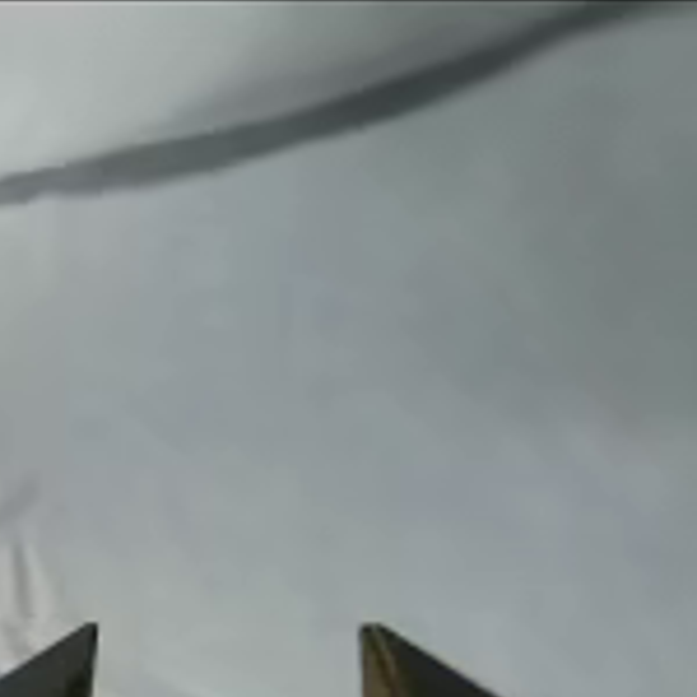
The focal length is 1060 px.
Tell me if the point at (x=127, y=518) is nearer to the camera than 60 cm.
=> Yes
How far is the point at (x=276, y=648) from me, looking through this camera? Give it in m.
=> Roughly 0.307 m
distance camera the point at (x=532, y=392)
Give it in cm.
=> Roughly 23.3 cm
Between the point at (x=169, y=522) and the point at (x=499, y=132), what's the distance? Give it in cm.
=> Roughly 16.8 cm
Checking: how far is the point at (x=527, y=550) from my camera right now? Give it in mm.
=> Roughly 241 mm
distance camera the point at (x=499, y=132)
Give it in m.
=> Roughly 0.225 m
